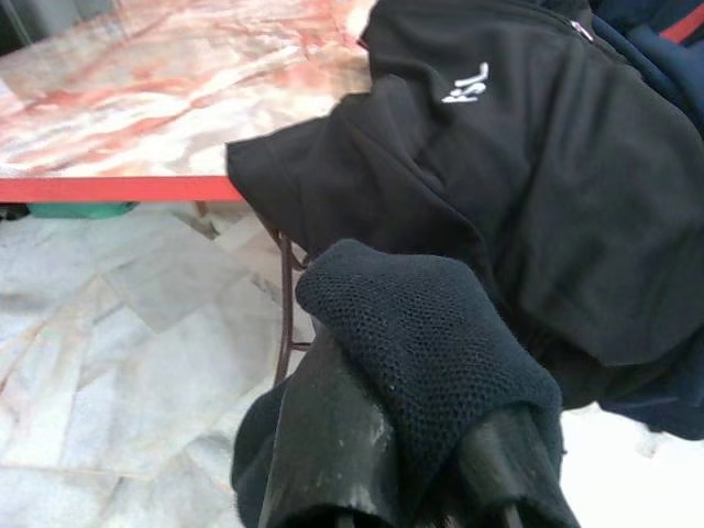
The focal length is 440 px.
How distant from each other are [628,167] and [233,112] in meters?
0.24

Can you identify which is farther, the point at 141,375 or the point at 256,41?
the point at 141,375

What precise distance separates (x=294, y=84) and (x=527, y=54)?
0.18 metres

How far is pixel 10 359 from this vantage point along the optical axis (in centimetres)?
115.6

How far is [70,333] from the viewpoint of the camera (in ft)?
3.95

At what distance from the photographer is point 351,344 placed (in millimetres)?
62

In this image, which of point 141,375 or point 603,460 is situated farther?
point 141,375

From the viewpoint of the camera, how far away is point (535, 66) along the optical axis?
223 millimetres

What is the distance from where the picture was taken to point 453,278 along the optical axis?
72 millimetres

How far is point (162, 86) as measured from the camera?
1.226 feet

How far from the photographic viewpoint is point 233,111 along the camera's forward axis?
0.31m

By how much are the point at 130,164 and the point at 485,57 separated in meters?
0.21

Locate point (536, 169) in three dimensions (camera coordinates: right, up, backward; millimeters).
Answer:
(79, 41, -192)

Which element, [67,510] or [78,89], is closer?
[78,89]

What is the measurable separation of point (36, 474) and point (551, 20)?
1163mm

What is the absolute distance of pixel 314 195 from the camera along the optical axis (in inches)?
8.20

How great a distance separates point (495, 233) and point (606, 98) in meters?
0.09

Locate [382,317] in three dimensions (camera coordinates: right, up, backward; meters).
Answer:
(0.004, -0.008, -0.064)

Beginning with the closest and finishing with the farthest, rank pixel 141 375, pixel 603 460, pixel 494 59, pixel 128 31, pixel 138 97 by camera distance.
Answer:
pixel 494 59
pixel 138 97
pixel 128 31
pixel 603 460
pixel 141 375

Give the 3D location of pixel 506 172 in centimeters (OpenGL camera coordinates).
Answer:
(6.6, 4.0, -19.2)

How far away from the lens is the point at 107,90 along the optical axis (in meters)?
0.38

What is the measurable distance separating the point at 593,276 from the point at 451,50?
146 mm

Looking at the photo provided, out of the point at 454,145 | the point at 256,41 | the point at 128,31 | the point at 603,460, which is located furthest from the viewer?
the point at 603,460
